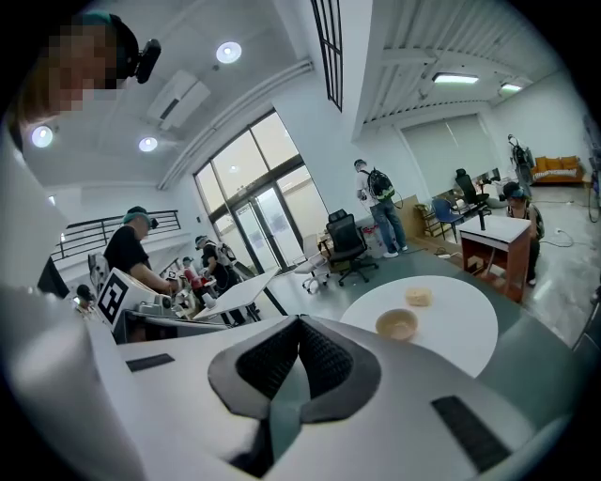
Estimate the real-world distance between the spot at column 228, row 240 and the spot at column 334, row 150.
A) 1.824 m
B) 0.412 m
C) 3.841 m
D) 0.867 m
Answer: C
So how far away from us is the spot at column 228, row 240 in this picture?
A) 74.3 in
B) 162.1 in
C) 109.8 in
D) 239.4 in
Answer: B
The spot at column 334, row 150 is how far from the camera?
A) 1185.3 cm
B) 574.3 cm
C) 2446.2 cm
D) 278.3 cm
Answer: D
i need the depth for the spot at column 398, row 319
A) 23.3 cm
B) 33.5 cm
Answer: B
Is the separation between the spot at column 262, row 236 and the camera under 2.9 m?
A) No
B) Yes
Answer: A
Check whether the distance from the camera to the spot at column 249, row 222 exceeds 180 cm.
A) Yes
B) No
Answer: A
